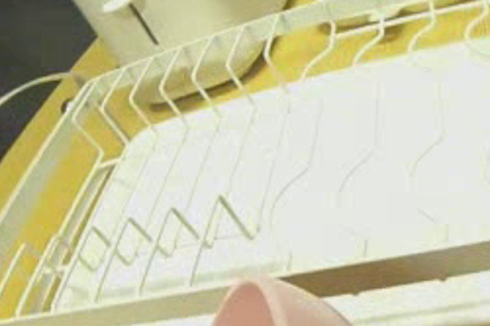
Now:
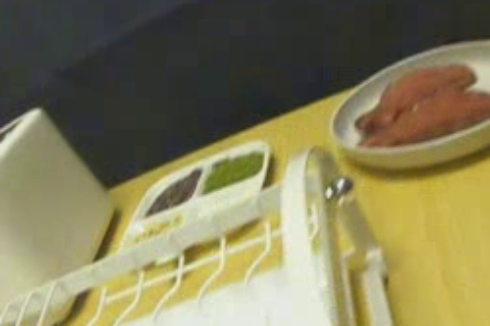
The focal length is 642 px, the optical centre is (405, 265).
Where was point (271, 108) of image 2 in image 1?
out of view
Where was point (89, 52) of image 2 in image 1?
out of view
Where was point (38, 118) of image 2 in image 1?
out of view
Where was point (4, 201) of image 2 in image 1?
out of view
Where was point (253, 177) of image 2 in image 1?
out of view
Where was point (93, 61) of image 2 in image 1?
out of view
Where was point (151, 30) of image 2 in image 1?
out of view
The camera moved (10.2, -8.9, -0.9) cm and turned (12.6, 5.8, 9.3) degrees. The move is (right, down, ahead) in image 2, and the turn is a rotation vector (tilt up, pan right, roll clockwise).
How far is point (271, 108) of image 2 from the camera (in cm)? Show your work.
In image 1: out of view, so can't triangulate
Depth by eye ≈ 77.4 cm
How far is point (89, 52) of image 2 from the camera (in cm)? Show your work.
In image 1: out of view, so can't triangulate
Depth by eye ≈ 68.9 cm
